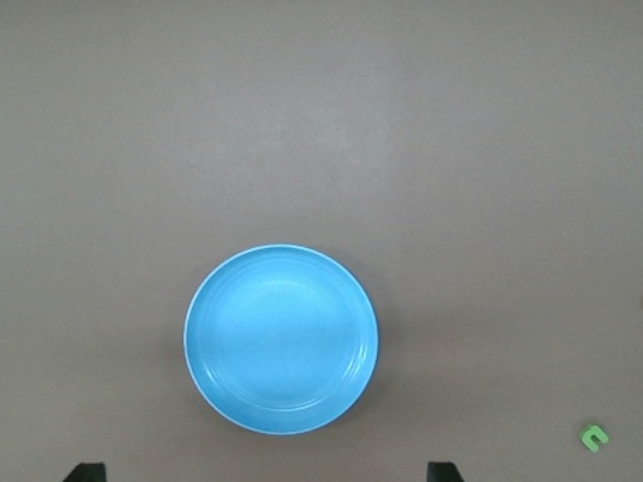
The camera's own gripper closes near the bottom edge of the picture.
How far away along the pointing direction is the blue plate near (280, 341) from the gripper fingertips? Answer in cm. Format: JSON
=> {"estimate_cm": 40.4}
